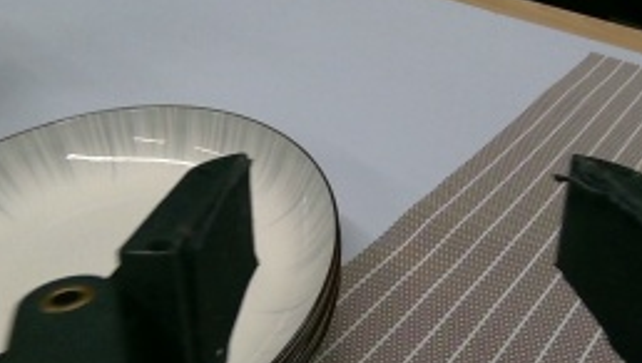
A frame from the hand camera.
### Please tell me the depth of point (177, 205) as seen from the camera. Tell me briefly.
Around 3 in.

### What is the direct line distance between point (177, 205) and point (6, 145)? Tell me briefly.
~8 in

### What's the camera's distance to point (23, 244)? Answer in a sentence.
The camera is 10 in from point (23, 244).

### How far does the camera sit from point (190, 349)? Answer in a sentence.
Point (190, 349) sits about 3 in away.

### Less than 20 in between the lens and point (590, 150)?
yes

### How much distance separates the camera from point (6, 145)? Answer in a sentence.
It's 10 in away.

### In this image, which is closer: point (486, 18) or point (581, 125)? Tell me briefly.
Point (581, 125).

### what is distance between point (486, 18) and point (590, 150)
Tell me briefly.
Around 8 in.

